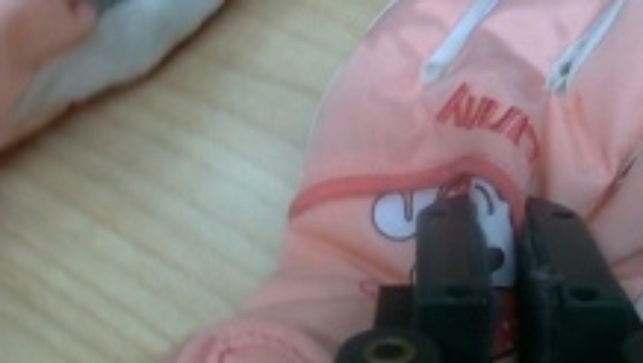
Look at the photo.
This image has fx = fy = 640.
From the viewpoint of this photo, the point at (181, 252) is 6 inches away.
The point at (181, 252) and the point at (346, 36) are 3 inches apart.
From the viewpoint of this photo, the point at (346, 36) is 7 inches away.
